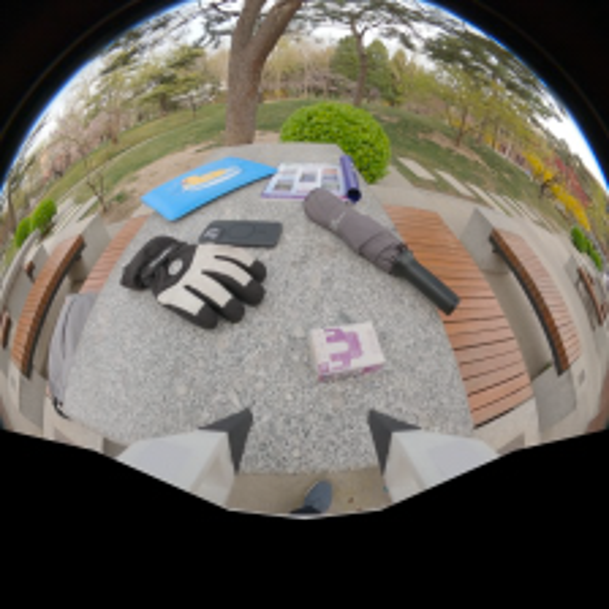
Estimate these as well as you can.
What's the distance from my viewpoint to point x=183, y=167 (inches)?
98.0

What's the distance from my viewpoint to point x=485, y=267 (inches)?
52.0

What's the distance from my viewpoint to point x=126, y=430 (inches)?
7.3

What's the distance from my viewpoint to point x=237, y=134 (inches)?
85.6

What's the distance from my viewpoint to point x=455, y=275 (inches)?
32.8

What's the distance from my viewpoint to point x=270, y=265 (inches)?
14.1

